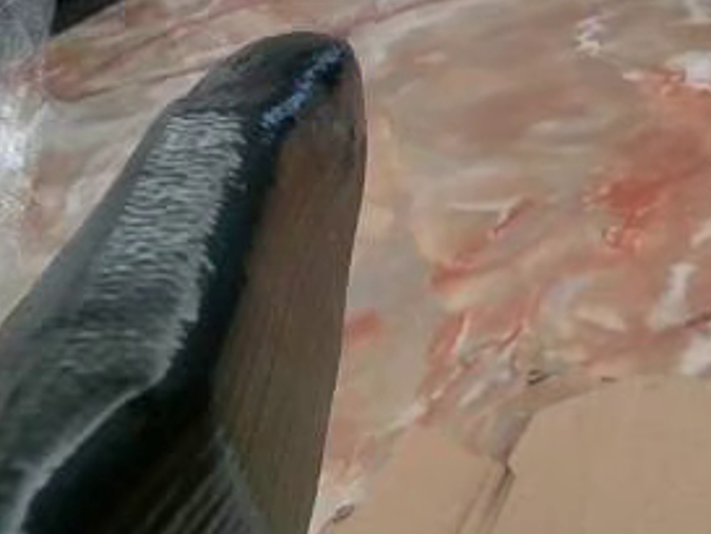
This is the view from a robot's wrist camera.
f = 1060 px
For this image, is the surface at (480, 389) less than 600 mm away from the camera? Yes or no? yes
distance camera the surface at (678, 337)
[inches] The camera is 13.4 in from the surface at (678, 337).
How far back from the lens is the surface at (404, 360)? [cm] 37.6 cm, roughly.
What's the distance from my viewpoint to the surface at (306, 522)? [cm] Depth: 8.4 cm.
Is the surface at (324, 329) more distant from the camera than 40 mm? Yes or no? yes
